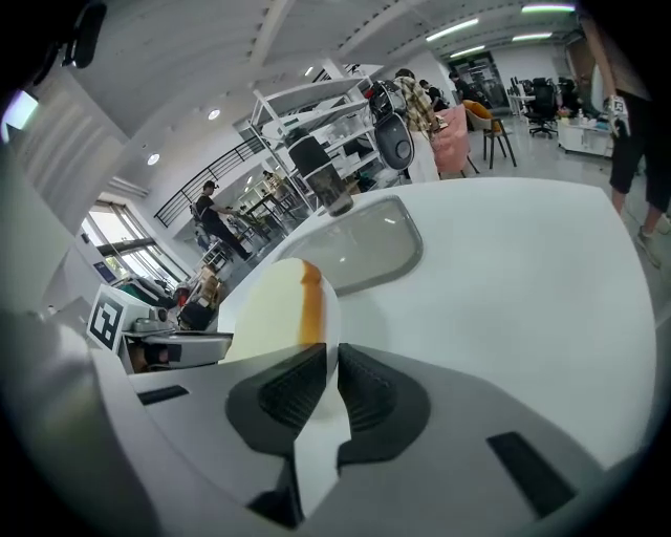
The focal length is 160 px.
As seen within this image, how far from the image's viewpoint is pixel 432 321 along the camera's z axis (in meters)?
0.136

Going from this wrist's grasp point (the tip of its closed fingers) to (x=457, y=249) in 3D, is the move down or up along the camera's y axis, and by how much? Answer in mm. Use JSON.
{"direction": "up", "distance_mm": 75}

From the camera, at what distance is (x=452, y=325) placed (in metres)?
0.122

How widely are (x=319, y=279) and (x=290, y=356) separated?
0.061m

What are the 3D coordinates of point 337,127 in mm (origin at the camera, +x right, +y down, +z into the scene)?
(23, -1998, 1849)

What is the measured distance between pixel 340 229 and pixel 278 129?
74.18 inches

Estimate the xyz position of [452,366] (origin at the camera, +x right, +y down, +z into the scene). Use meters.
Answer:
(0.096, 0.083, 0.100)

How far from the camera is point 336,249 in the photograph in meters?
0.324

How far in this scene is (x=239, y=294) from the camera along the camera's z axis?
18.89 inches

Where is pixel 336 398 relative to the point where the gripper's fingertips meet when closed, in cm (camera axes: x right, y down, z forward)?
(0.8, 8.0, 2.6)

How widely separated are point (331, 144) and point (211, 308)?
2.958 metres

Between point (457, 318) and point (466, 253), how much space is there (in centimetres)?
8.7

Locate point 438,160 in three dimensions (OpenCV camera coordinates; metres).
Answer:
(1.177, -1.200, 1.418)

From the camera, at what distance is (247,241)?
3.755m

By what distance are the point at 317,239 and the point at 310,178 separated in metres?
0.165

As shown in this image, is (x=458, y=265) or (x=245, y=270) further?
(x=245, y=270)

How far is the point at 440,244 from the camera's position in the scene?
191 mm

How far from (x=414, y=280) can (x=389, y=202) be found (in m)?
0.233

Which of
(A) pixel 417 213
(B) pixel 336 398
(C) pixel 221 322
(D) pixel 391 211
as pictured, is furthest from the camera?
(C) pixel 221 322

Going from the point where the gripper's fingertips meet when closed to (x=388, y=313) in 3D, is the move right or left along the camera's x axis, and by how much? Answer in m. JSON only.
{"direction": "right", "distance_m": 0.067}

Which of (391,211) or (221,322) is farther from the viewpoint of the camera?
(221,322)

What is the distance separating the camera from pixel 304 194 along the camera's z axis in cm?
220.6

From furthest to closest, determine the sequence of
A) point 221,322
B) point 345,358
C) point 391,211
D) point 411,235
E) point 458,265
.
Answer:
point 221,322, point 391,211, point 411,235, point 458,265, point 345,358

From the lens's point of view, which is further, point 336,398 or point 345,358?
point 336,398

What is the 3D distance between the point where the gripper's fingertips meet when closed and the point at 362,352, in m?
0.029

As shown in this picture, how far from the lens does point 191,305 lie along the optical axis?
1.800 metres

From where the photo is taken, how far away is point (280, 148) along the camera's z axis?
5.973 feet
